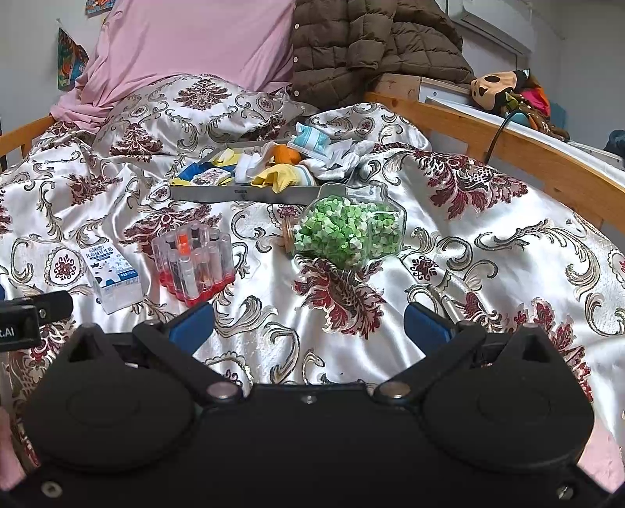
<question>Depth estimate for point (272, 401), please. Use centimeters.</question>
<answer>About 5.5 centimeters.</answer>
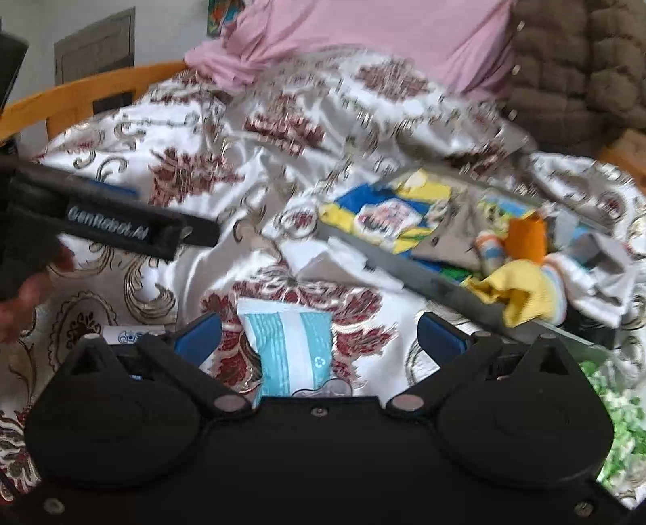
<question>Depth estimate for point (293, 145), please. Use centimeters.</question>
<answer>About 48.3 centimeters.</answer>
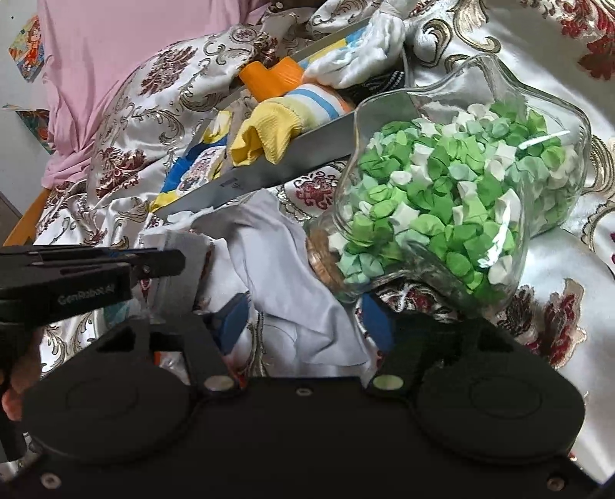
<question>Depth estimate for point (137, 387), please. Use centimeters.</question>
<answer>About 4.8 centimeters.</answer>
